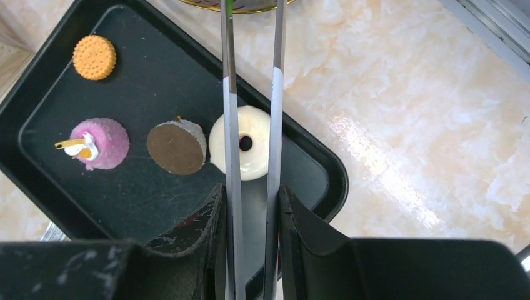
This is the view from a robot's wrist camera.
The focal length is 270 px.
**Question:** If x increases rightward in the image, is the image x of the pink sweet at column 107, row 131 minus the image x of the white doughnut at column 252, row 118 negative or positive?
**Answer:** Negative

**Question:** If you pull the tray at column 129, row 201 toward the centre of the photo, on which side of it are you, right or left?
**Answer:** Right

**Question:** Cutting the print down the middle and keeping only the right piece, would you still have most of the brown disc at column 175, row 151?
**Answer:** No

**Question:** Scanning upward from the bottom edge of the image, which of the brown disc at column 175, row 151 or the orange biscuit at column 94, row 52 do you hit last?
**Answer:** The orange biscuit

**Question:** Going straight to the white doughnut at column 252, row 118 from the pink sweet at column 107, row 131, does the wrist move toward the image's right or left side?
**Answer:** Right

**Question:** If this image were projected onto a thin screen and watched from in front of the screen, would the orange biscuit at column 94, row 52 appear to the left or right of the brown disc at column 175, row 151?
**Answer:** Left

